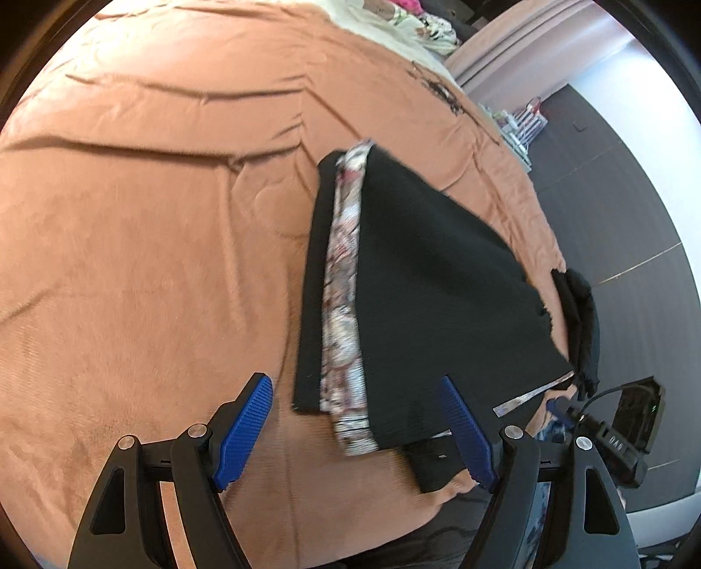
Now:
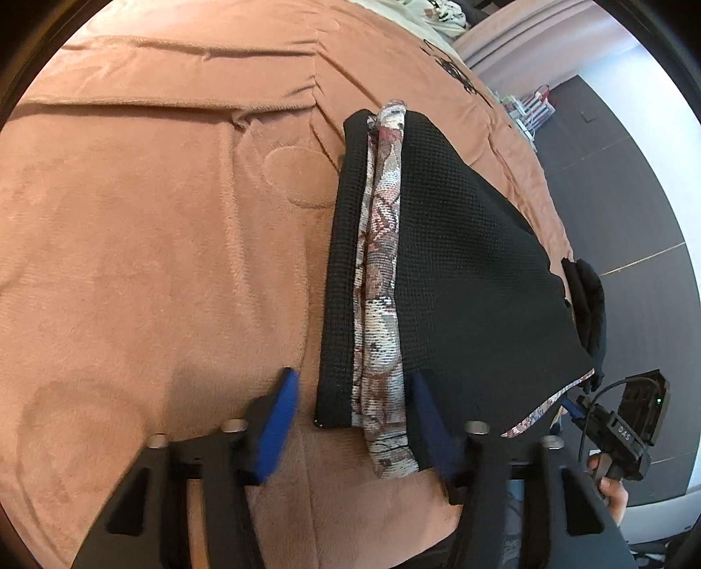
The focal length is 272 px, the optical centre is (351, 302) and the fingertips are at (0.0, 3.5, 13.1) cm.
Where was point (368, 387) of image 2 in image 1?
[332, 378]
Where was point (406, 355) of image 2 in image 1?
[367, 352]
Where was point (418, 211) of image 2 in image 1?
[378, 237]
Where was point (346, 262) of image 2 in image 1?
[317, 281]
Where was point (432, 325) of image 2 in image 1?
[390, 331]
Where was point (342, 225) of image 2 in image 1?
[314, 251]
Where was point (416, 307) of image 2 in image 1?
[378, 314]
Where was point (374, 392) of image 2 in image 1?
[337, 382]
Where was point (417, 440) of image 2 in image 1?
[379, 424]
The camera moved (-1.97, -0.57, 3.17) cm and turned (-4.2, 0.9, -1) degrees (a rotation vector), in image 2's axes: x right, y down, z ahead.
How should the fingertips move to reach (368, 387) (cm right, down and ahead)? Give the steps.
In image 1: (332, 378)
Lens distortion: small
With the camera's turn undone = (332, 378) rotated by (4.2, -0.9, 1) degrees = (327, 357)
Shift in x = 327 - 368 = -41 px
Pixels from centre = 327 - 351 = -24 px
Depth = (focal length * move right - pixels from centre * move ahead) / shift = (272 * (-1.97) - (-24) * 3.17) / (-41) = (-535.84 - (-76.08)) / (-41) = -459.76 / (-41) = 11.2 cm
Right of the camera = (x - centre x) * depth / focal length = (368 - 351) * 11.2 / 272 = 0.7 cm
Down from the camera = (y - centre y) * depth / focal length = (387 - 302) * 11.2 / 272 = 3.5 cm
From the fingertips = (right, down, depth) - fingertips = (0.7, 3.5, 11.2) - (0.0, 3.5, 13.1) = (0.7, 0.0, -1.9) cm
Would closing now pinch that exact spot? yes
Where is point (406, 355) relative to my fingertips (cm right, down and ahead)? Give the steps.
In image 1: (367, 352)
Lens distortion: small
With the camera's turn undone = (367, 352) rotated by (4.2, -0.9, 1) degrees = (362, 332)
Shift in x = 362 - 406 = -44 px
Pixels from centre = 362 - 351 = 11 px
Depth = (focal length * move right - pixels from centre * move ahead) / shift = (272 * (-1.97) - 11 * 3.17) / (-44) = (-535.84 - 34.87) / (-44) = -570.71 / (-44) = 13.0 cm
Right of the camera = (x - centre x) * depth / focal length = (406 - 351) * 13.0 / 272 = 2.6 cm
Down from the camera = (y - centre y) * depth / focal length = (355 - 302) * 13.0 / 272 = 2.5 cm
From the fingertips = (right, down, depth) - fingertips = (2.6, 2.5, 13.0) - (0.0, 3.5, 13.1) = (2.6, -1.0, -0.1) cm
Would closing now pinch that exact spot? maybe
